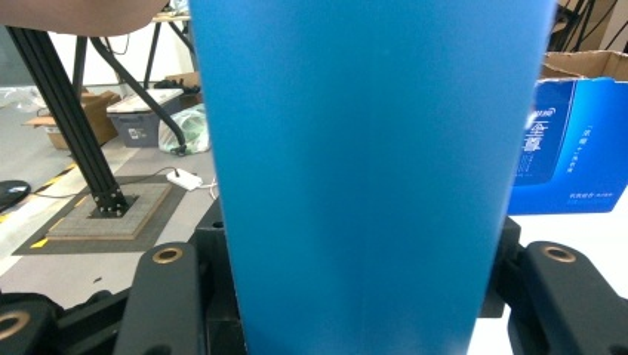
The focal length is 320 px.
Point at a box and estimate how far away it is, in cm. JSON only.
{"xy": [572, 169], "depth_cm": 34.6}
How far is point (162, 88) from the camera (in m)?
2.883
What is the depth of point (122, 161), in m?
2.187
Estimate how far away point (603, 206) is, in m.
0.374
